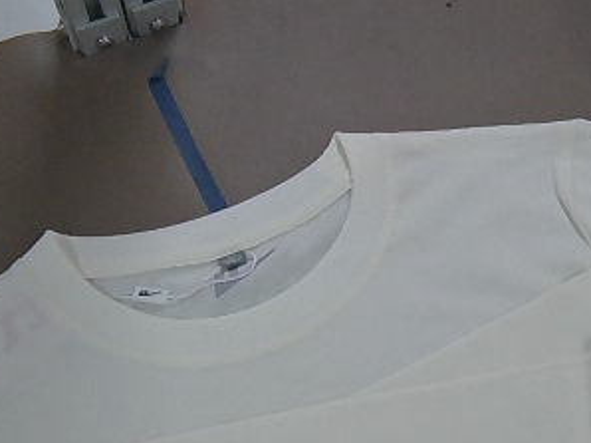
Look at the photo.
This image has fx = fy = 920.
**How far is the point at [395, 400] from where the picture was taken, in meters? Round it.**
Around 0.45 m.

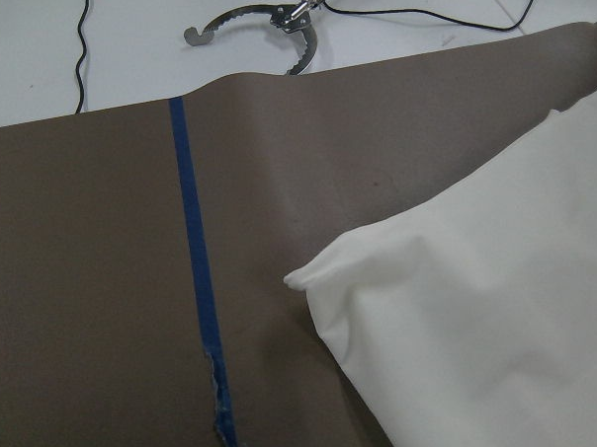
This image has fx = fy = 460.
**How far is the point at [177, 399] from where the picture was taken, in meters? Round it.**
Around 0.23 m.

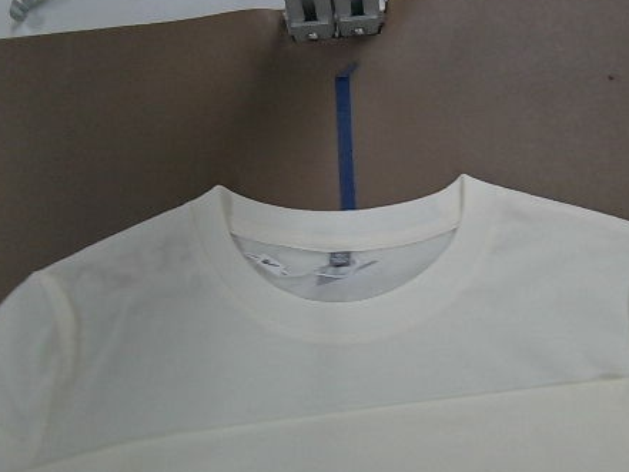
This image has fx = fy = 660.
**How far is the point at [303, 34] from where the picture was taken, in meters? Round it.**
Around 0.46 m.

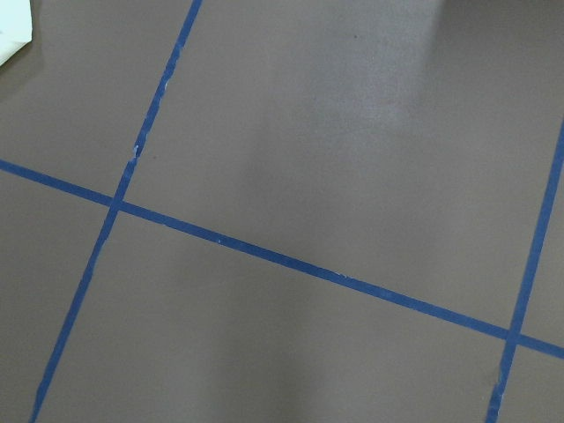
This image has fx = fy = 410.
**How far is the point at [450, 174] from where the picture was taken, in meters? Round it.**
Around 0.40 m.

